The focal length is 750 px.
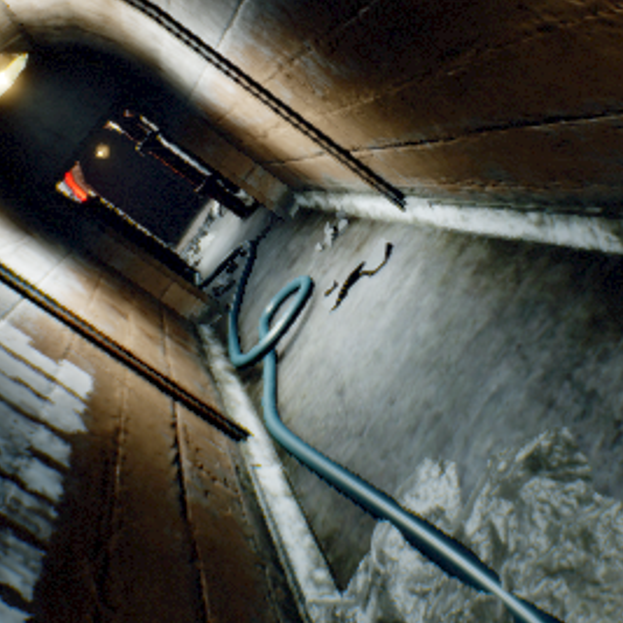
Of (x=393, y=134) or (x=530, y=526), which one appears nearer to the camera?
(x=530, y=526)

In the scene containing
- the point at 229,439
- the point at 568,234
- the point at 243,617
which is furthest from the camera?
the point at 229,439

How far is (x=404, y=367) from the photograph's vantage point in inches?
142

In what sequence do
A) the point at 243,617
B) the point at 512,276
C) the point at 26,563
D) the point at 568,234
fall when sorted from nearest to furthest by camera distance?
the point at 26,563 < the point at 243,617 < the point at 568,234 < the point at 512,276

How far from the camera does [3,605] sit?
1.73m

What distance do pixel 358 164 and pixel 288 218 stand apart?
11.8 ft

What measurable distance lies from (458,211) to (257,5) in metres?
1.53

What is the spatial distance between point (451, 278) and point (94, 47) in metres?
4.57

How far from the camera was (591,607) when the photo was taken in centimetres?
195

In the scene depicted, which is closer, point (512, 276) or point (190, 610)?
point (190, 610)

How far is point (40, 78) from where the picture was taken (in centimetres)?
714

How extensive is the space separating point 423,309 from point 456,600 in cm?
170

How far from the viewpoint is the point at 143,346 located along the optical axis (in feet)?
16.7

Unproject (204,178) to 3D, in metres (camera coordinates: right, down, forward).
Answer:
(-1.58, -2.01, 10.84)

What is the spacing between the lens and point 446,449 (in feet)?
9.64

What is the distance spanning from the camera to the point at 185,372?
5.27 metres

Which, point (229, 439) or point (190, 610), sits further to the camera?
point (229, 439)

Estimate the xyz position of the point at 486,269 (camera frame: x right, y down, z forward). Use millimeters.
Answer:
(798, -217, 3446)

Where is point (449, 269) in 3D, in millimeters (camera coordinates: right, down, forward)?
(691, -239, 3793)

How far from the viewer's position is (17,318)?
3.65m

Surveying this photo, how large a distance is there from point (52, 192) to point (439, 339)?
16.9ft

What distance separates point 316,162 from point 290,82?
1691 mm

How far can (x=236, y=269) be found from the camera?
29.1ft
